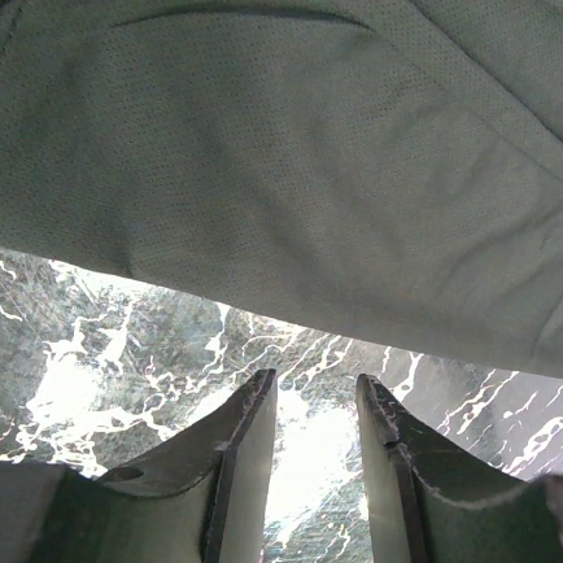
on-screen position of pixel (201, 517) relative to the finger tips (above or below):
below
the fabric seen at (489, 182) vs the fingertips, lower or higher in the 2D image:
higher
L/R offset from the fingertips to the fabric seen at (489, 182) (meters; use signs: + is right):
0.068
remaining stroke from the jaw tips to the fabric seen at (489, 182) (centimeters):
8.8
